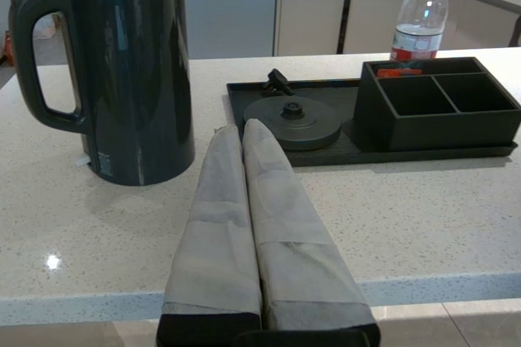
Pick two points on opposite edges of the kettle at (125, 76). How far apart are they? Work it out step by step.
True span: about 18.1 cm
Edges: (18, 81), (188, 74)
Span in pixels = sqrt((188 - 18)^2 + (81 - 74)^2) = 170 px
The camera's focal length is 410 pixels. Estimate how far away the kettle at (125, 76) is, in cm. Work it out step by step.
Depth = focal length * true span / span in pixels = 410 * 18.1 / 170 = 43.7 cm
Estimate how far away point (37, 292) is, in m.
0.372
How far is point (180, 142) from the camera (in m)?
0.499
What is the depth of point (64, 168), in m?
0.534
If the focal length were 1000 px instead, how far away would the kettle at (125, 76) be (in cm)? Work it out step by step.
Depth = focal length * true span / span in pixels = 1000 * 18.1 / 170 = 106.5 cm
